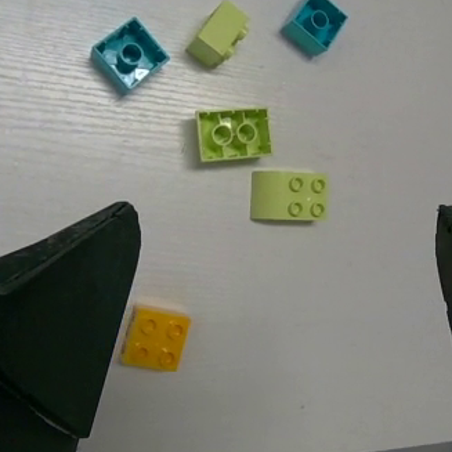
Give me the width of the yellow lego at (156, 331), please. (Unit: metres) Tell me briefly.
Measured across, the yellow lego at (156, 331) comes to 0.033 m.
What's the range from the camera to the yellow lego at (156, 331) in metres? Tell me briefly.
The yellow lego at (156, 331) is at a depth of 0.314 m.
